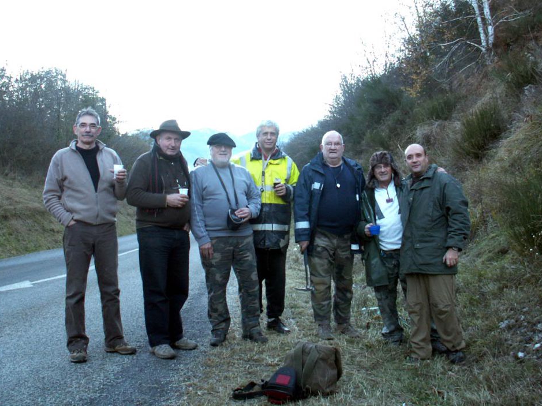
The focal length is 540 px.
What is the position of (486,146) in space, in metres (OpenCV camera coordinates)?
(4.04, -1.07, 10.12)

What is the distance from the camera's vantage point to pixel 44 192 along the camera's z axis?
16.6 ft

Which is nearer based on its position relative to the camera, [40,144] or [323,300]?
[323,300]

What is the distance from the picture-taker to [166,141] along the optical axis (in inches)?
205

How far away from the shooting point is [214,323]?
547 cm

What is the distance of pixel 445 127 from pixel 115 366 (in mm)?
10269

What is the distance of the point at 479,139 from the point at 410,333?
6268 millimetres

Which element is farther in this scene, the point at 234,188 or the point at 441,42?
the point at 441,42

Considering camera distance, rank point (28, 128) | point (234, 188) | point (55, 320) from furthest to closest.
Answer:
point (28, 128), point (55, 320), point (234, 188)

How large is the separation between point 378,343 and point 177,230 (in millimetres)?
2260

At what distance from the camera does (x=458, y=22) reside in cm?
1639

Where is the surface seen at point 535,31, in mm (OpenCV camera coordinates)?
(6230, -4047, 12692)

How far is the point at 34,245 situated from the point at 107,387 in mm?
16680

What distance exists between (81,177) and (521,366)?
407 cm

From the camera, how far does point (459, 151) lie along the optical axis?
10.6 metres

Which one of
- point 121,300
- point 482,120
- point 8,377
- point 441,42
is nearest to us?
point 8,377

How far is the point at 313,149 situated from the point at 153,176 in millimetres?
24258

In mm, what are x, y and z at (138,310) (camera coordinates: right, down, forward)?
(-1771, 1436, 7188)

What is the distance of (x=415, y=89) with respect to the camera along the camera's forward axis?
16.3 meters

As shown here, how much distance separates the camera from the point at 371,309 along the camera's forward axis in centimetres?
665

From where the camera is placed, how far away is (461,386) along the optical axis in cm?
394

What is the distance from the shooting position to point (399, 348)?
16.9 feet

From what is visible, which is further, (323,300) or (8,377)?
(323,300)
